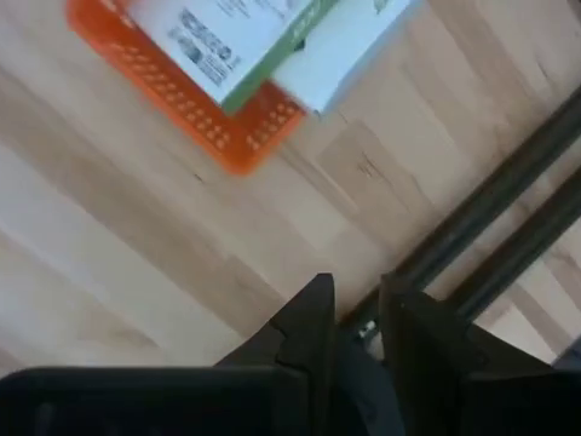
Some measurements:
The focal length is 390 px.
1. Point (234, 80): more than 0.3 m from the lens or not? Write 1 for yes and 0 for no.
0
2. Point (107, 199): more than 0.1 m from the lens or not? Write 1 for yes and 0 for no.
1
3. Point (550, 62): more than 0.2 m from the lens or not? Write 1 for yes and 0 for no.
1
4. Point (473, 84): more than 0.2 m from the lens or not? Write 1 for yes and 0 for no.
1
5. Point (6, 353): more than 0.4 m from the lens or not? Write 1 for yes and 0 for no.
0
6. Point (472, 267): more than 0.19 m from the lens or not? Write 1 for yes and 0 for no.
1
